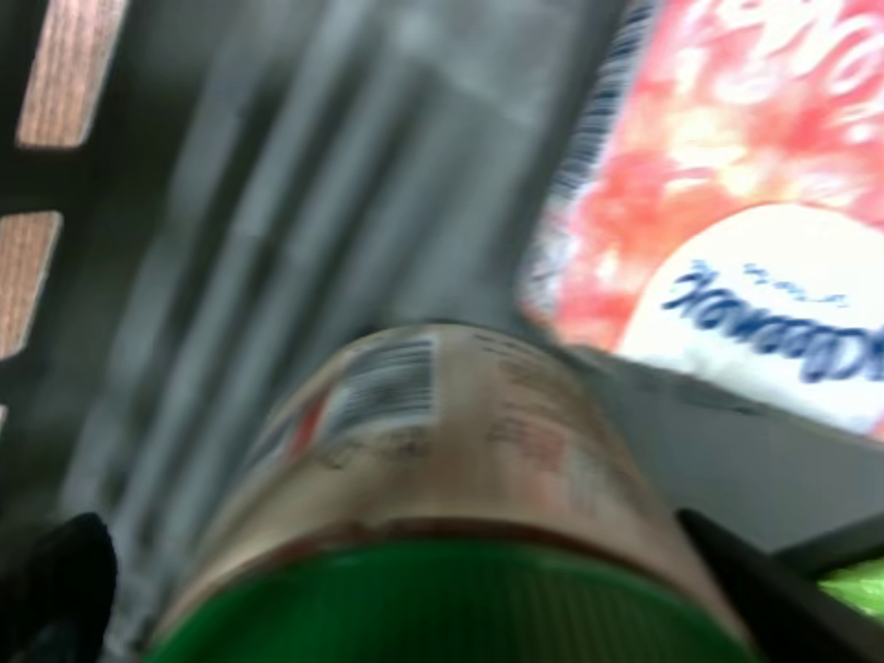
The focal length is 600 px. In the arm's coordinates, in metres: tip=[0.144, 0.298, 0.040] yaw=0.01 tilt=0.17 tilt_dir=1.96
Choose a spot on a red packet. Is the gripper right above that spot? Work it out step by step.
Red packet: pixel (759, 260)
Where the gripper would land: (393, 472)
Gap right in the image ≈ 0.047 m
Gap up in the image ≈ 0.048 m
Image right, in the arm's axes = (cos(yaw), sin(yaw)) = (cos(0.01), sin(0.01)) = (1.000, 0.010)
Image up, in the arm's axes = (-sin(yaw), cos(yaw)) = (-0.010, 1.000)
Move = gap right * image right + gap up * image up = 0.047 * (1.000, 0.010) + 0.048 * (-0.010, 1.000) = (0.047, 0.048) m
Target = tip + move = (0.144, 0.298) + (0.047, 0.048) = (0.191, 0.346) m
Length of the move = sqrt(0.047^2 + 0.048^2) = 0.067 m
Lined up (within 0.02 m)? 0.067 >= 0.02, so no
